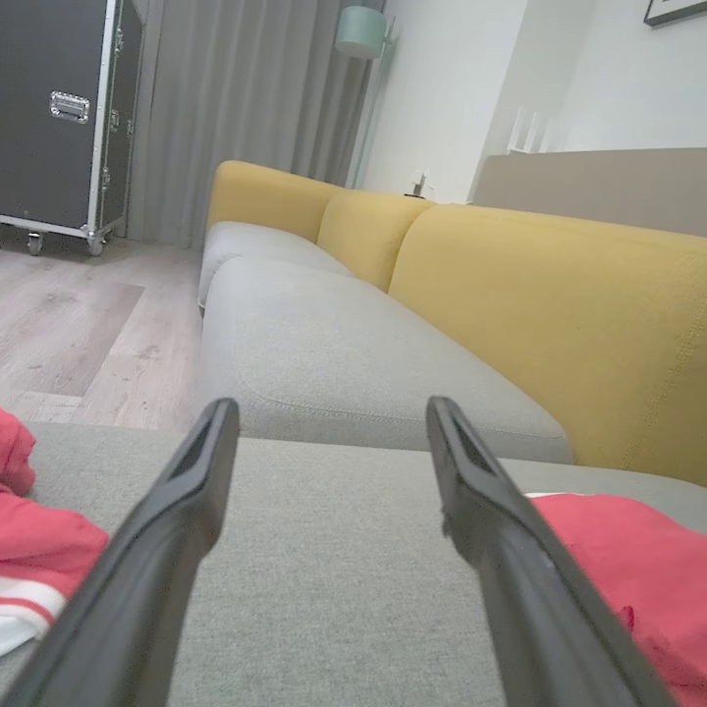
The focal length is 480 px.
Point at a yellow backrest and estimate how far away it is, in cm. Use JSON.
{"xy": [649, 327], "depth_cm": 72.6}
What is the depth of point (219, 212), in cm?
263.8
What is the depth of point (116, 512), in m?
0.287
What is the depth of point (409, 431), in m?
0.687
